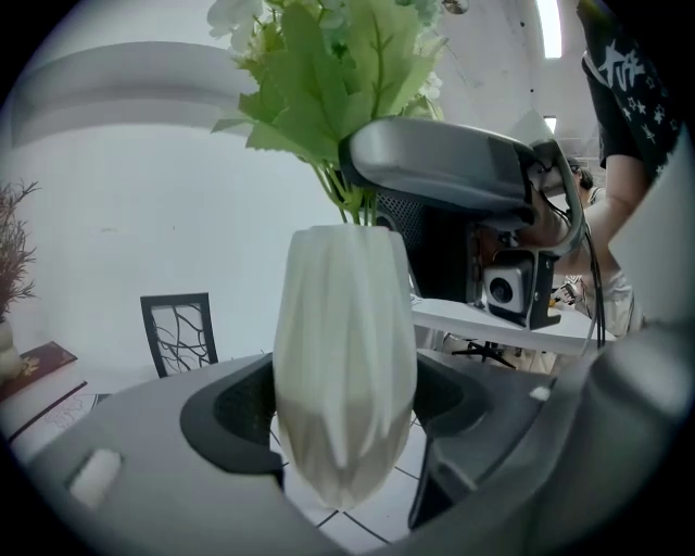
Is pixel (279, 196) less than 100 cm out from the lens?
yes
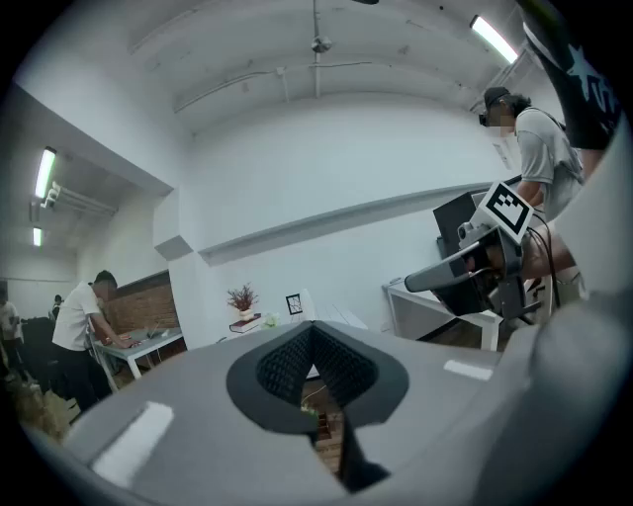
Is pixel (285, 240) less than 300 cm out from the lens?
yes
